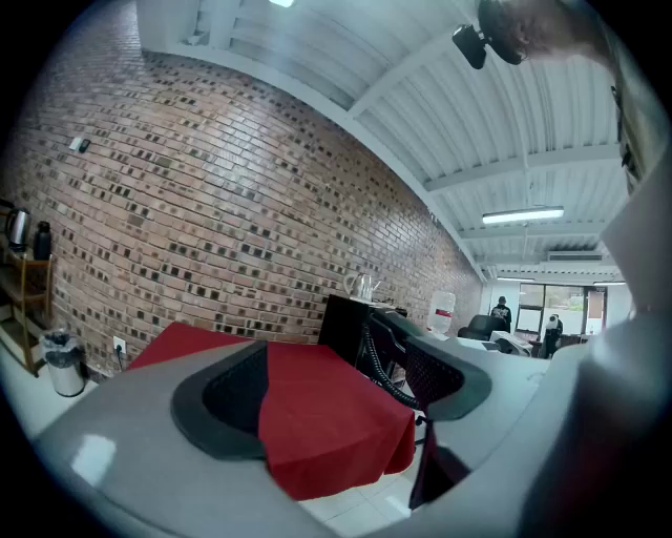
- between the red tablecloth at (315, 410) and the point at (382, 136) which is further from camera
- The point at (382, 136)
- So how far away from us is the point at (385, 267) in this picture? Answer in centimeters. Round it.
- About 151 cm
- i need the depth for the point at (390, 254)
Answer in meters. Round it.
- About 1.55 m
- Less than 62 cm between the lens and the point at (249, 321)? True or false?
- False
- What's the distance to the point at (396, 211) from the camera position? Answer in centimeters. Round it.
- About 161 cm
